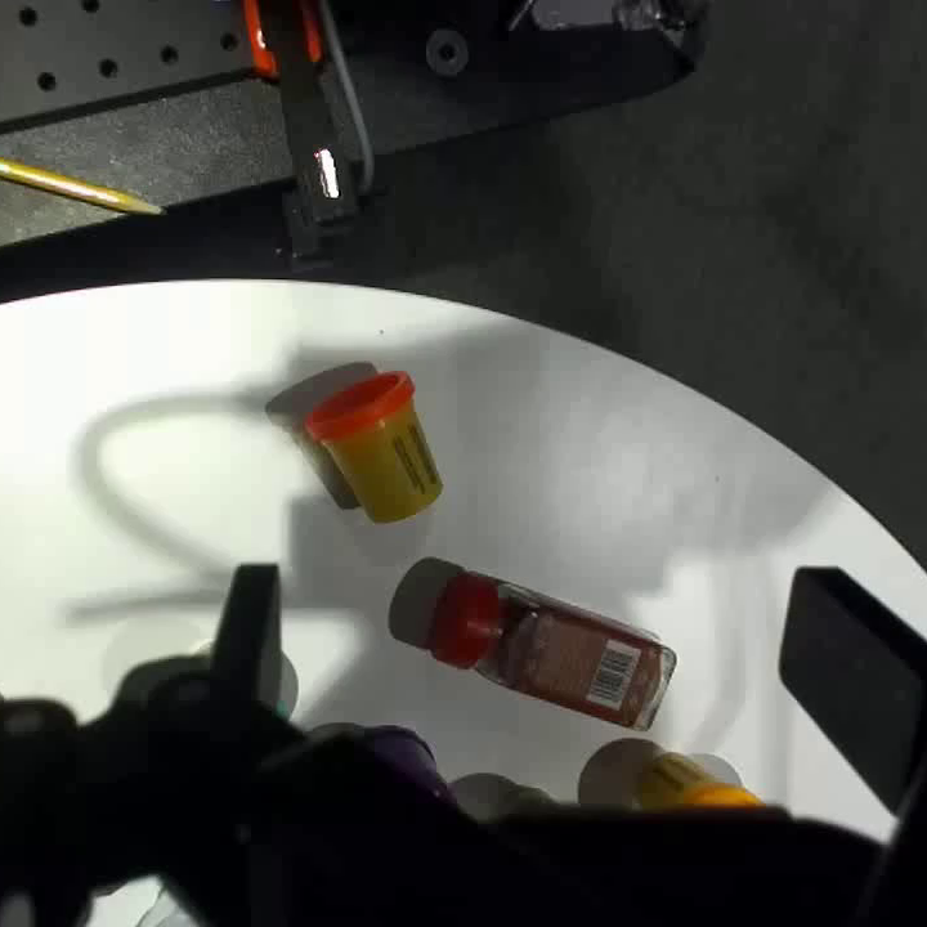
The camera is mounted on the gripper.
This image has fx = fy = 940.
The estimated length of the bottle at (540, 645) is 11.4 centimeters.
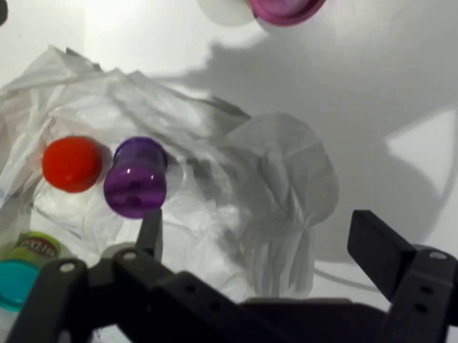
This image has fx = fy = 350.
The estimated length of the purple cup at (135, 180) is 6.4 centimeters.
